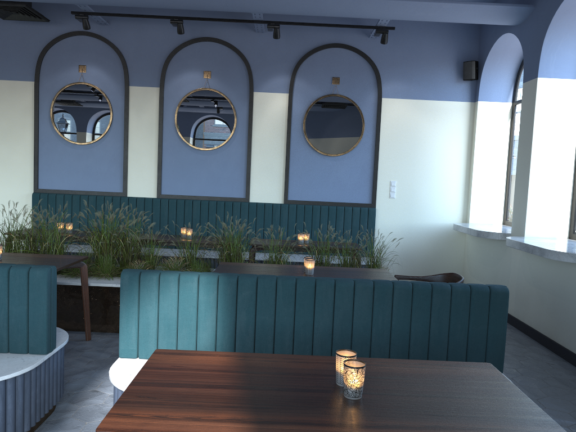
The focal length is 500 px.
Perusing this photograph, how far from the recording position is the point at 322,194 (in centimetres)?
703

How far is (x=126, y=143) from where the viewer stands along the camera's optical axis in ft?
22.7

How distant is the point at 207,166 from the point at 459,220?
3.64 meters

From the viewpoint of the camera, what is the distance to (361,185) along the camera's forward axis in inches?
277

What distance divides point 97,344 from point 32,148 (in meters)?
3.84

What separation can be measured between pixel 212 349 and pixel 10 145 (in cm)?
564

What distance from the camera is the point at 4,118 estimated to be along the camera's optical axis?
6.92m

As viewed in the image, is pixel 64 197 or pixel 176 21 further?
pixel 64 197

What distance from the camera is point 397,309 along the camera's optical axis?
2816 mm

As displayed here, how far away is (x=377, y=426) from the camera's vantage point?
1.55m

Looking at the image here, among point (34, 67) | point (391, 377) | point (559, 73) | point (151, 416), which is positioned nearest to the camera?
point (151, 416)

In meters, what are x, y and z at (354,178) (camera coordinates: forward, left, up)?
(7.01, -0.94, 0.53)

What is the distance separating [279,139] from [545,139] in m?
3.32

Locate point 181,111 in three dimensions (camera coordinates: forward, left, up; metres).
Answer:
(6.91, 1.47, 1.45)

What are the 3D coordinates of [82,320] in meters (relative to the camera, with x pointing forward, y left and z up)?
(4.62, 1.90, -0.97)

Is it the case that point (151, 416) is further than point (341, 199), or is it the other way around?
point (341, 199)

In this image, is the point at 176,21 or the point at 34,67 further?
the point at 34,67

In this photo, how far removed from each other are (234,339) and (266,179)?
4352 millimetres

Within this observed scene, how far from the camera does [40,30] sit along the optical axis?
683 cm

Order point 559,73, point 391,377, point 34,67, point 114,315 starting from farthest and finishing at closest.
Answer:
point 34,67
point 559,73
point 114,315
point 391,377

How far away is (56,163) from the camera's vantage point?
6.97 meters

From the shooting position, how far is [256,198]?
7.02m

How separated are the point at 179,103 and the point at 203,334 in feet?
15.6
